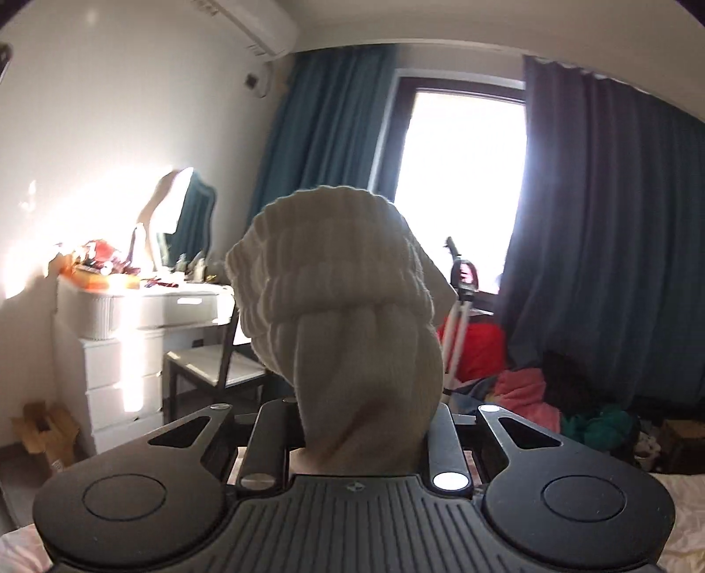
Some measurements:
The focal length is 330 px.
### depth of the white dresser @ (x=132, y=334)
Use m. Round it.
0.97

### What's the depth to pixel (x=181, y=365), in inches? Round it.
53

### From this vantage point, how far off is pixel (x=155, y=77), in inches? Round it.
41

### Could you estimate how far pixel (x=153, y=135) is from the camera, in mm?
1183

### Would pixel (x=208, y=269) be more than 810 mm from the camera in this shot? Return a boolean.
true

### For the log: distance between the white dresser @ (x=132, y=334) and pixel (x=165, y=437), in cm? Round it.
115

